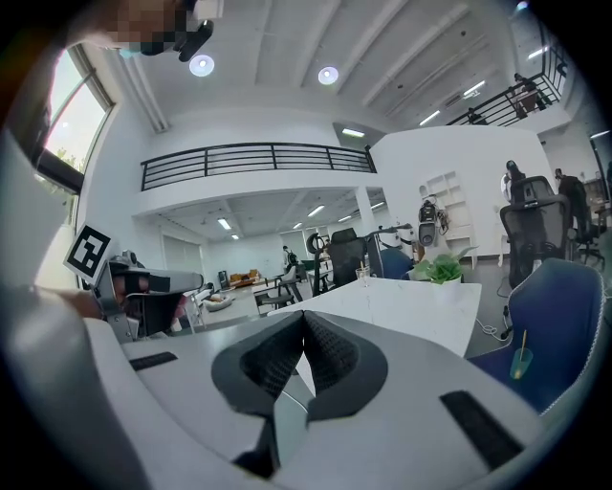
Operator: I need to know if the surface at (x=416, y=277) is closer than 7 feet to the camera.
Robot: yes
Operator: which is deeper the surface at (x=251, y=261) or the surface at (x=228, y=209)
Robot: the surface at (x=251, y=261)
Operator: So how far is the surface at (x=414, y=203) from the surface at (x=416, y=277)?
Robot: 9.0 feet
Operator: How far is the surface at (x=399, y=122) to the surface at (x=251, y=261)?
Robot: 32.6 feet
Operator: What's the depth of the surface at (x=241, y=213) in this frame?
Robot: 14.2 feet
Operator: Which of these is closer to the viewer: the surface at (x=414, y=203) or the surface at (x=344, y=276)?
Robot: the surface at (x=344, y=276)
